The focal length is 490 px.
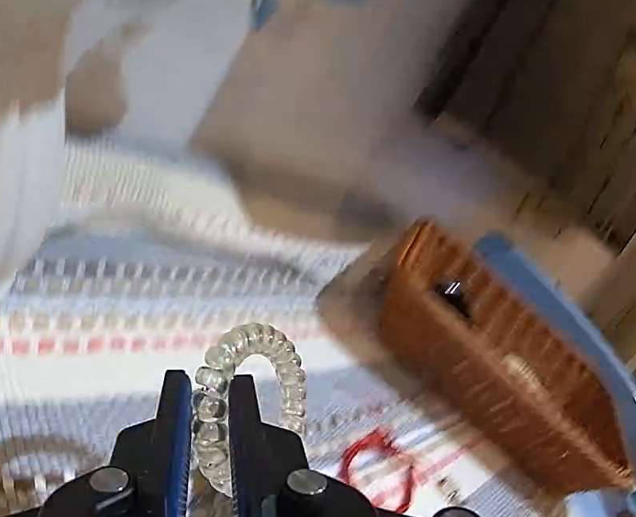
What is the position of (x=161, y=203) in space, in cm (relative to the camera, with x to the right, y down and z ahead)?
(-10.6, -3.8, 31.9)

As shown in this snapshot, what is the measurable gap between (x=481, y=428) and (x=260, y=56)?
0.34 meters

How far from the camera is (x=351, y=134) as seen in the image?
17.68 inches

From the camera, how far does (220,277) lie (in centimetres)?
33.0

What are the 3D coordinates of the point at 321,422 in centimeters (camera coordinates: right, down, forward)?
(0.4, 9.6, 27.8)

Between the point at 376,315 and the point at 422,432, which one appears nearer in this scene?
the point at 422,432

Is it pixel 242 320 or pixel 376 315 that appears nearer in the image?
pixel 242 320

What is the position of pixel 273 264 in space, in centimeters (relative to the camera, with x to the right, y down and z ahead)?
(-3.5, 0.5, 38.1)

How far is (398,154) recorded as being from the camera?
19.98 inches

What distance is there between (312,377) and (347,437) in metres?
0.05

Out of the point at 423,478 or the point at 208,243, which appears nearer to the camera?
the point at 423,478

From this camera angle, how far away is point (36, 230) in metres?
0.18

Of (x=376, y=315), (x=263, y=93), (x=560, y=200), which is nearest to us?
(x=263, y=93)

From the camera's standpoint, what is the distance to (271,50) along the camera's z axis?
0.34 meters

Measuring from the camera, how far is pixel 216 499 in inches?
7.61

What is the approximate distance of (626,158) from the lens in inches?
24.89

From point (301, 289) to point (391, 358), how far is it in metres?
0.09

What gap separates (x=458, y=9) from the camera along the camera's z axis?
0.41 meters

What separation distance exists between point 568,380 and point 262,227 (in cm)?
37.1

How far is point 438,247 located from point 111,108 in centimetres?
34.1

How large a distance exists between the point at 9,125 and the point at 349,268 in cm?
33.5

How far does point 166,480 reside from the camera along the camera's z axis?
78 millimetres

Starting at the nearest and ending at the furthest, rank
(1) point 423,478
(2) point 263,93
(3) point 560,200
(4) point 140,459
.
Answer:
(4) point 140,459, (1) point 423,478, (2) point 263,93, (3) point 560,200
